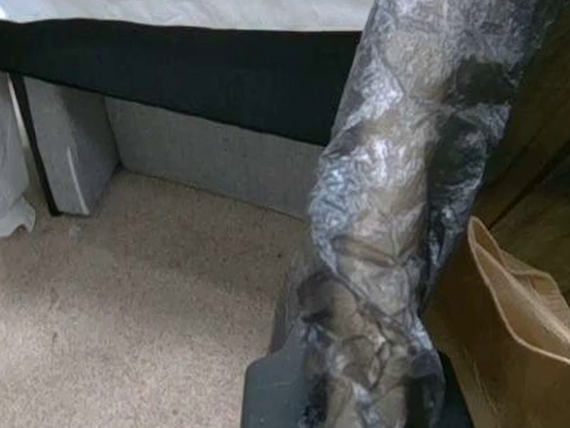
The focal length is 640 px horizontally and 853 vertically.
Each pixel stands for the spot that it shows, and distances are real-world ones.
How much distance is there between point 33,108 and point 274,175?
32.0cm

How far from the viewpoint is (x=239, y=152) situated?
2.876ft

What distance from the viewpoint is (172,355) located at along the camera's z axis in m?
0.760

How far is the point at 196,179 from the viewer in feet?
3.076

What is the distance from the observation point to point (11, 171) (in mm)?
854

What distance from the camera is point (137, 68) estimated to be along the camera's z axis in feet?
2.293

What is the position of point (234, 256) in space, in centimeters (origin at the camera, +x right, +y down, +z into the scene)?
(-6.9, 4.4, 86.4)

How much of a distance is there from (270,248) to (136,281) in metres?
0.183

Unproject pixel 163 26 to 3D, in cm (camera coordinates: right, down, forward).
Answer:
(-12.2, -14.1, 65.7)

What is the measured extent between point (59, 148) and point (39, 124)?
1.30 inches

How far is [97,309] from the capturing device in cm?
81.0

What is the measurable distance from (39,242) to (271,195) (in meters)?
0.331

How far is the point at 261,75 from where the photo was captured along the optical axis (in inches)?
25.14

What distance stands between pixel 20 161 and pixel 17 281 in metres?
0.122

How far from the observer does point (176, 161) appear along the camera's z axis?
932 mm

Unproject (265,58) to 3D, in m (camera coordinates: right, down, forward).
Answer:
(-0.018, -0.112, 0.625)

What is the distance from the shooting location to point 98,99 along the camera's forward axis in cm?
90.0
